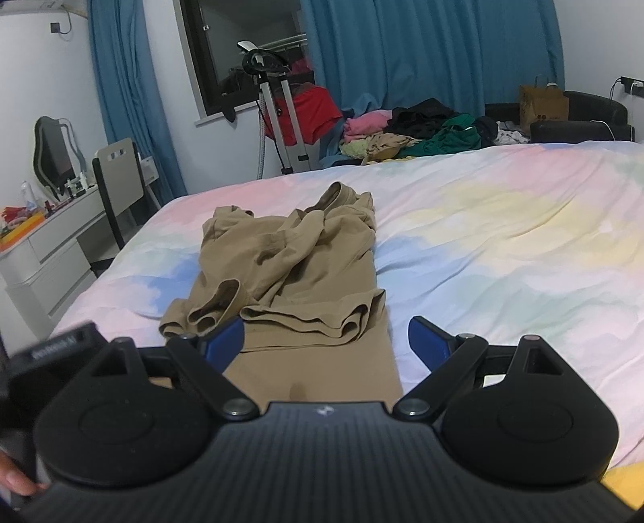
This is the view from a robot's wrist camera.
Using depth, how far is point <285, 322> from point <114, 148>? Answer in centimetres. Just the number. 149.9
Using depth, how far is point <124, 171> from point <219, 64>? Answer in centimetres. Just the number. 95.8
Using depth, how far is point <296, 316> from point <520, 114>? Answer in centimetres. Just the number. 181.6
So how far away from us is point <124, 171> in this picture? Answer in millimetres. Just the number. 1267
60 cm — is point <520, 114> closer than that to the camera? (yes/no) No.
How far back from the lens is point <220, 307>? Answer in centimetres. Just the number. 27.4
